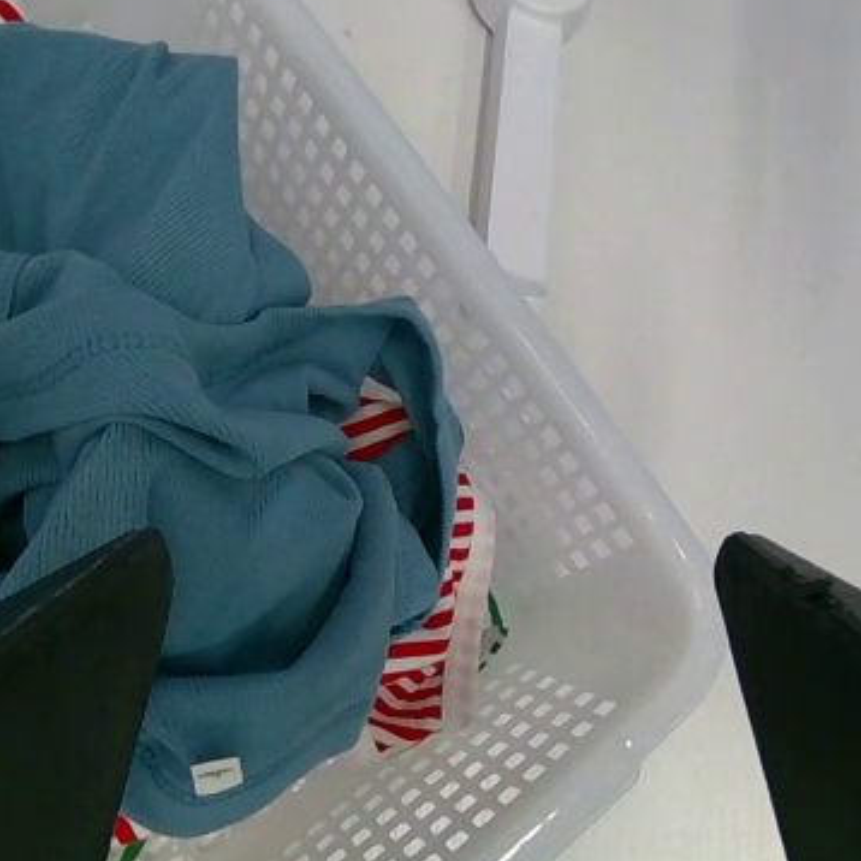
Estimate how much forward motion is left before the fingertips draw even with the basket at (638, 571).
The basket at (638, 571): 8.6 cm.
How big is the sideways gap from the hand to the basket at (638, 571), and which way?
Probably 6.0 cm right.
